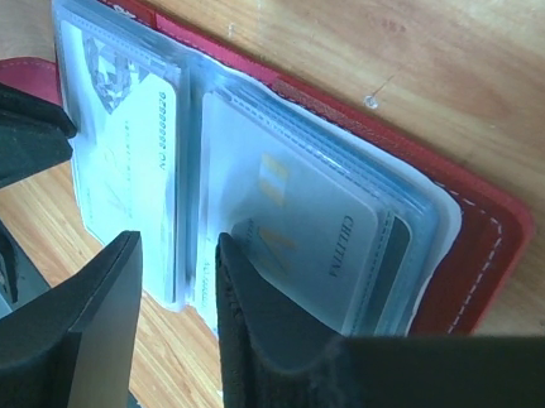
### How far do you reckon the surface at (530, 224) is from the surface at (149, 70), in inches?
Approx. 3.6 in

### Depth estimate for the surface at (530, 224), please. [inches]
Approx. 3.9 in

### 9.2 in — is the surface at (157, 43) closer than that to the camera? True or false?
True

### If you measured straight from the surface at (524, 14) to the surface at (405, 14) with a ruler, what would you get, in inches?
Approx. 0.8 in

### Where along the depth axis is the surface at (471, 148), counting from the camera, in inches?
Approx. 3.9 in

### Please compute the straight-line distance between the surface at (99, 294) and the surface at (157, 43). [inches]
Approx. 2.8 in

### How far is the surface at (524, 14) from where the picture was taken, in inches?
Approx. 3.3 in

